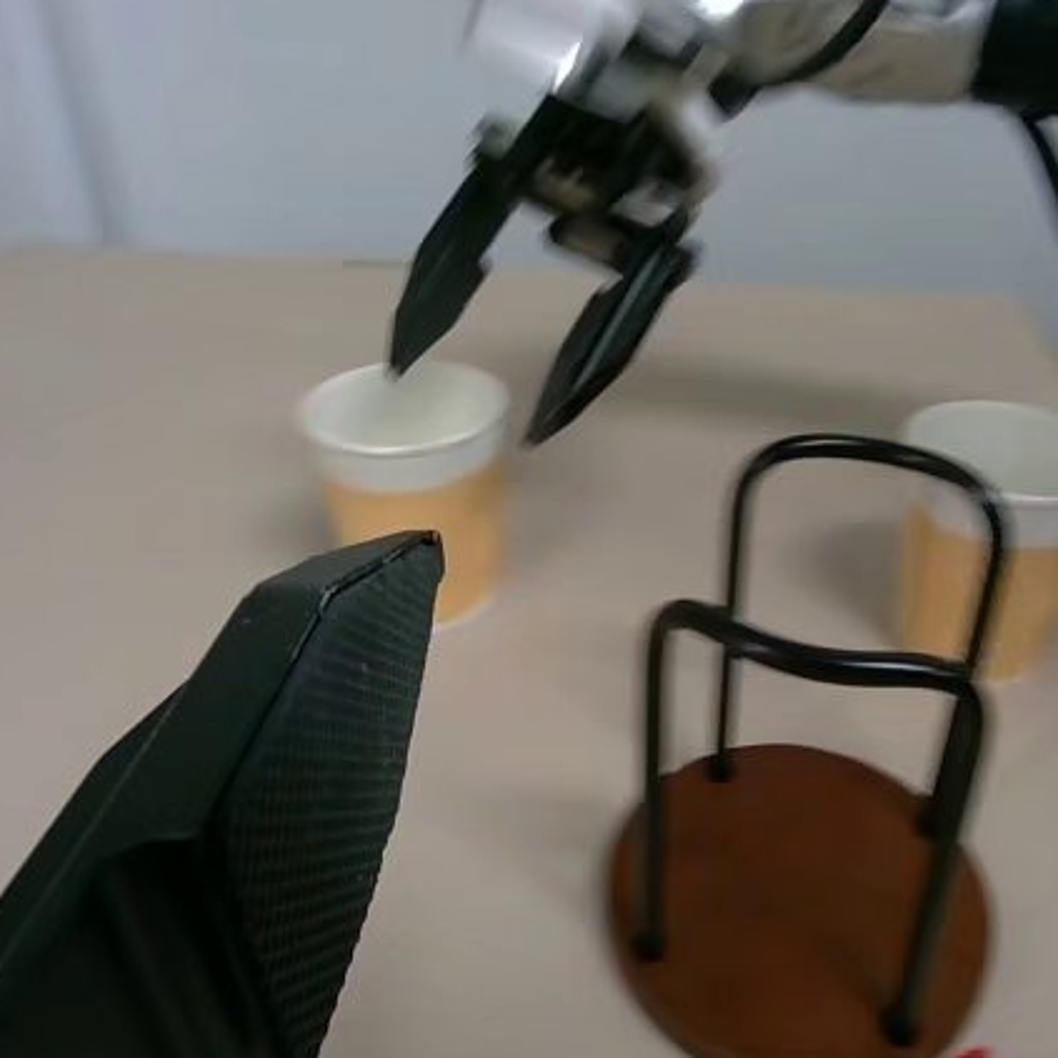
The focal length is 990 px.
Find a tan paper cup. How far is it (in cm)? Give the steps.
Pixel: (381, 468)
Edges: (327, 490), (504, 494)
Apparent span = sqrt((504 - 327)**2 + (494 - 490)**2) = 177 px
Actual span ~ 6.3 cm
Distance = focal length * actual span / apparent span = 990 * 6.3 / 177 = 35.2 cm
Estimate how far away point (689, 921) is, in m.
0.260
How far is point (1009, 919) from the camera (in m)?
0.270
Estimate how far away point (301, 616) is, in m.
0.073
